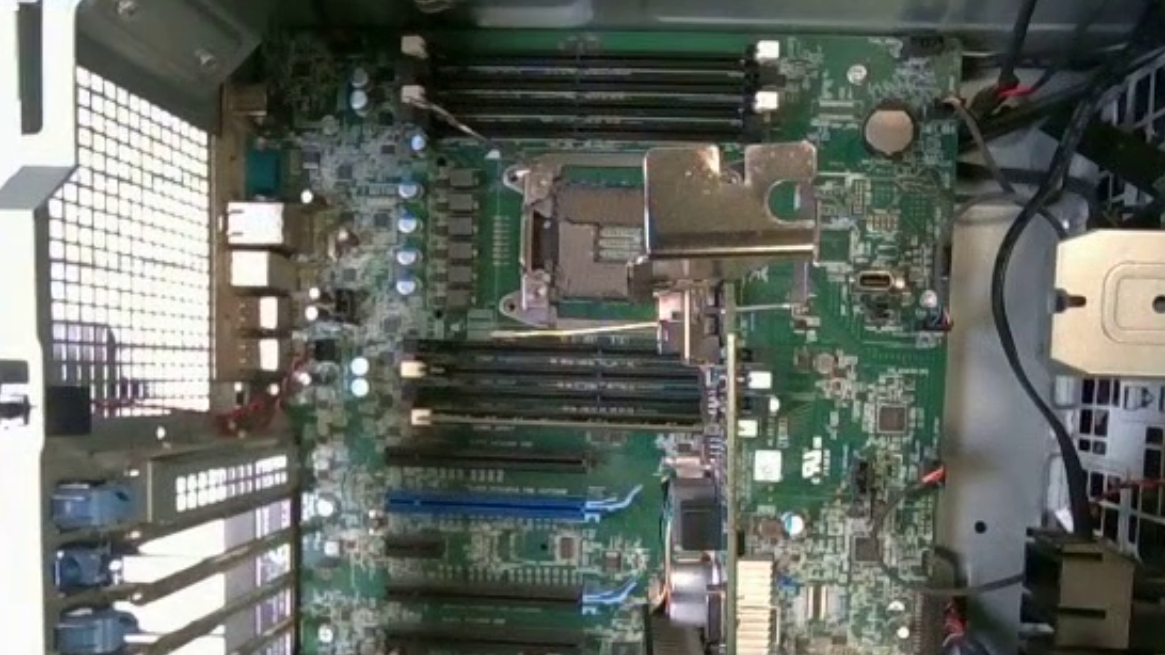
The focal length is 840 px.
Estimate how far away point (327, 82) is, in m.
0.36
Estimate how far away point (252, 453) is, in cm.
33.8
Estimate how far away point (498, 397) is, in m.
0.37
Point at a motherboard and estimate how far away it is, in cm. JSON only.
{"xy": [543, 470], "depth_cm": 36.6}
